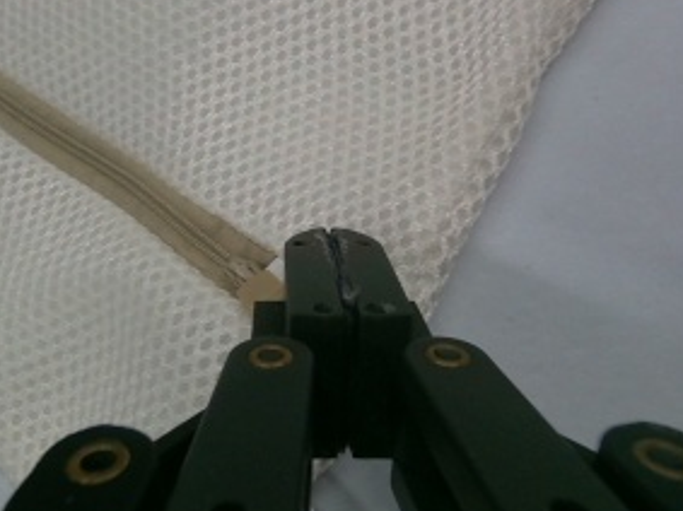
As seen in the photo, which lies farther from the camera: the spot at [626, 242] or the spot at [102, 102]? The spot at [102, 102] is farther.
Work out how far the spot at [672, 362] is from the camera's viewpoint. Roughly 11 centimeters.
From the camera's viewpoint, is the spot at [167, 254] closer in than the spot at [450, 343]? no
